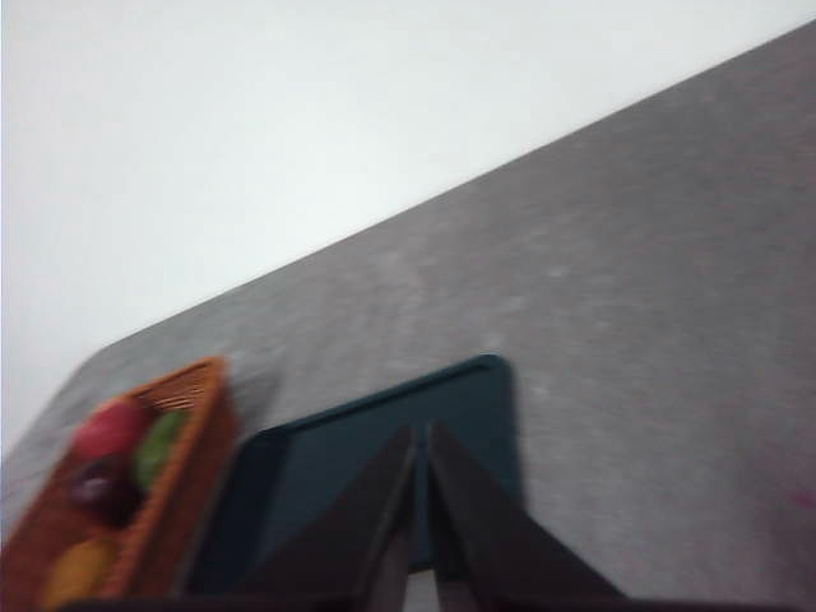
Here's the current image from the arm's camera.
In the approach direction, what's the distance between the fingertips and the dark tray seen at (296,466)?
28.6cm
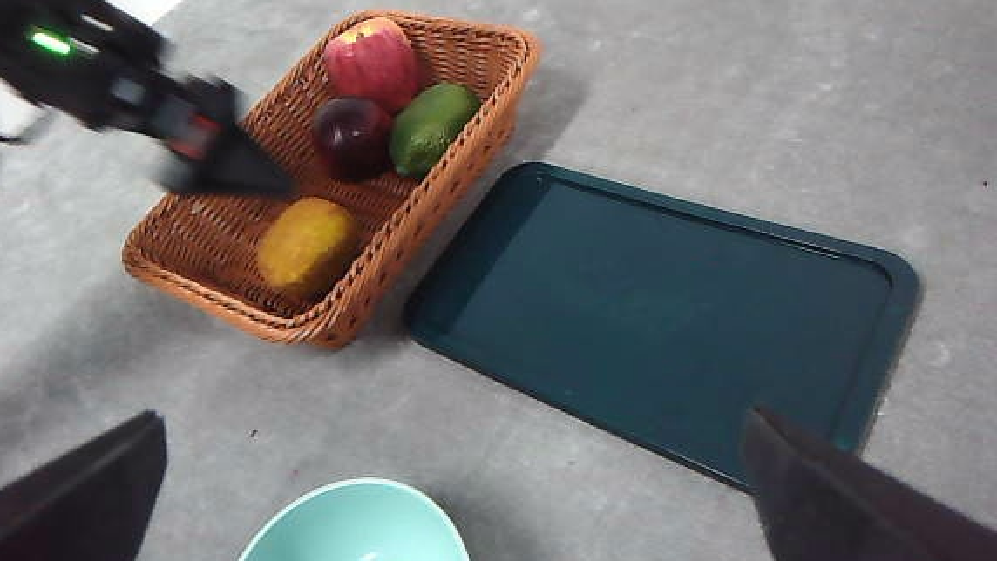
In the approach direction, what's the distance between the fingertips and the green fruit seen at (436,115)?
42.9cm
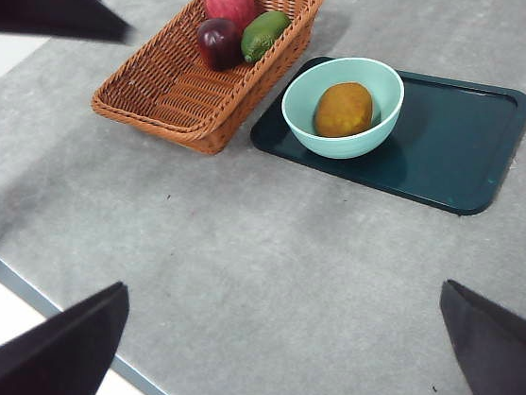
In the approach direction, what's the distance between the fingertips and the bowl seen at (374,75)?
35.0cm
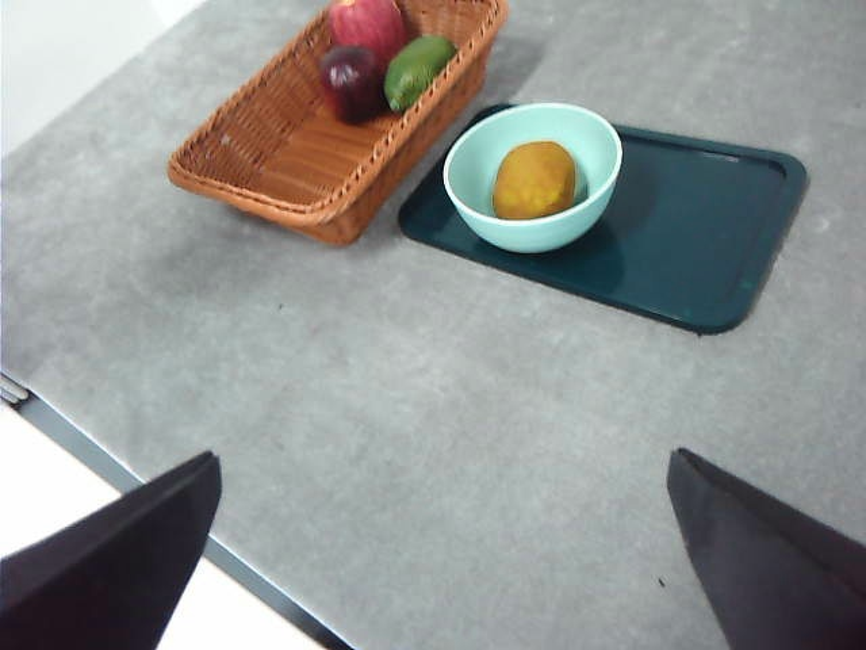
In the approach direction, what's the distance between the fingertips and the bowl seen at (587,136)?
34.4cm
